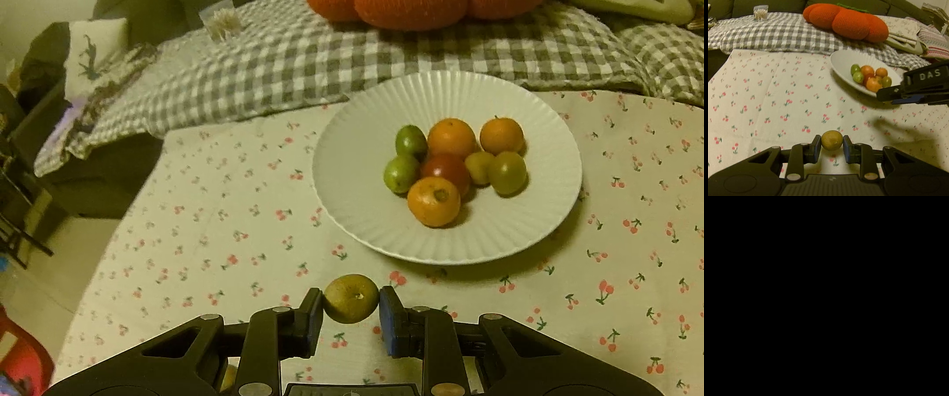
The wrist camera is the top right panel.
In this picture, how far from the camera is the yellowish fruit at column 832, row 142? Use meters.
I'd say 0.140 meters.
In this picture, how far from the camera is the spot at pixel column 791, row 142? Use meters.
I'd say 0.185 meters.
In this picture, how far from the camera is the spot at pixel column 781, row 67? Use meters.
I'd say 0.324 meters.
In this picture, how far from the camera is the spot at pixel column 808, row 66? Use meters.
I'd say 0.346 meters.
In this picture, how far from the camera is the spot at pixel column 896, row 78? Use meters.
I'd say 0.344 meters.
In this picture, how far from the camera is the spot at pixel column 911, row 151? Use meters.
I'd say 0.202 meters.
